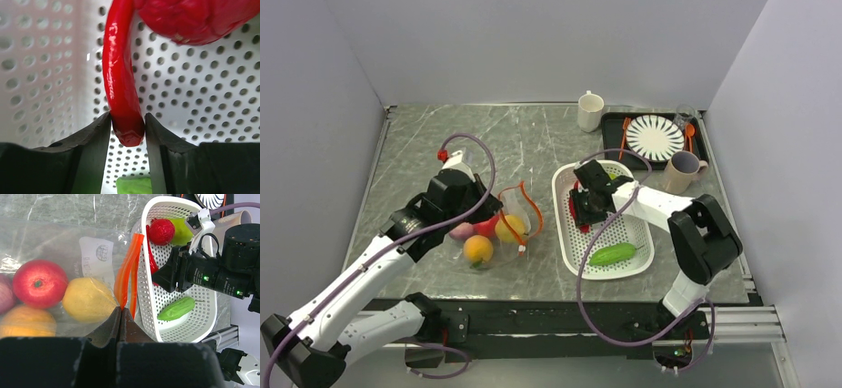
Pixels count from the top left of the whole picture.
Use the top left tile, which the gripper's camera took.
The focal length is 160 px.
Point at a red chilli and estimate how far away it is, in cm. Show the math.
Location: (120, 81)
Edge pixels: (103, 75), (132, 72)
Span in the image = sqrt((132 - 103)**2 + (75 - 72)**2) = 29 px
Physical span ~ 2.2 cm
Depth = focal length * physical span / span in the image = 160 * 2.2 / 29 = 12.1 cm
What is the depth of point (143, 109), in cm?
16.0
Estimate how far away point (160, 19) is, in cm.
7.1
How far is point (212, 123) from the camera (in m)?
0.155
